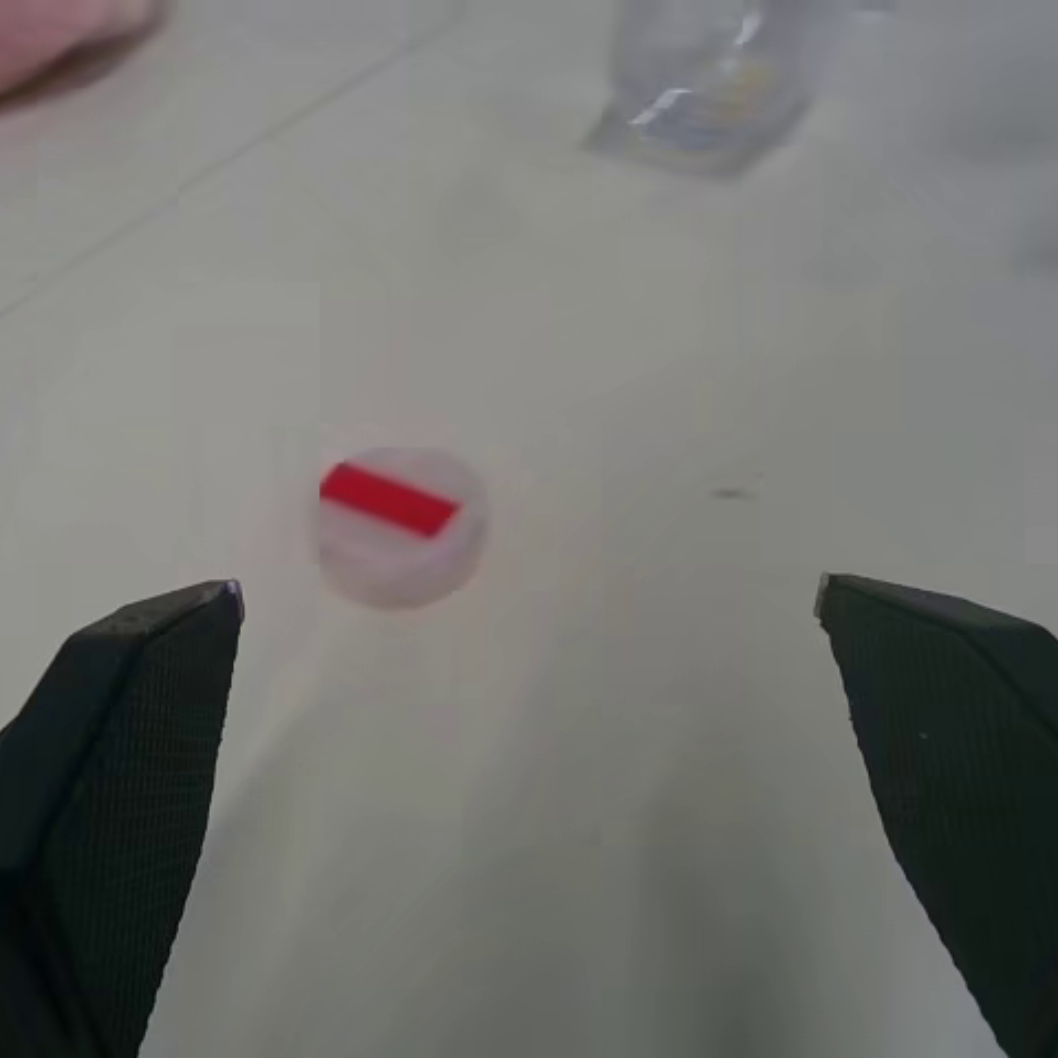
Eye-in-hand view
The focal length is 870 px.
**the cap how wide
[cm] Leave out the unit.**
3.5

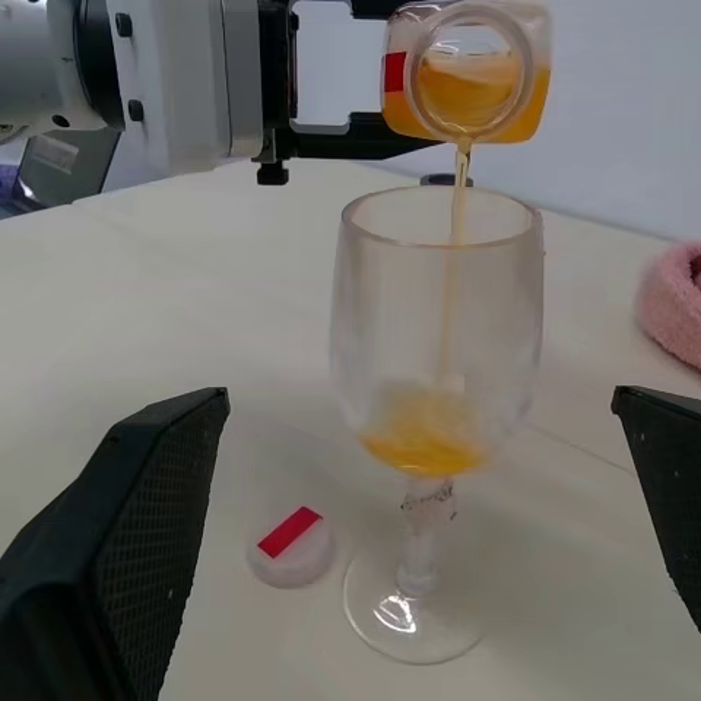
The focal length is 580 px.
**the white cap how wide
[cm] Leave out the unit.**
3.7

